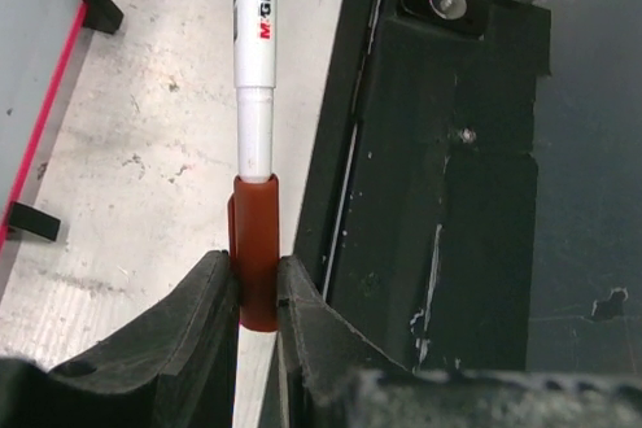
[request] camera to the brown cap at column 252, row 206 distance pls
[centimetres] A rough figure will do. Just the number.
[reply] 13
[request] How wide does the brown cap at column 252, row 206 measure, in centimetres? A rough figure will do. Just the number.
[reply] 1
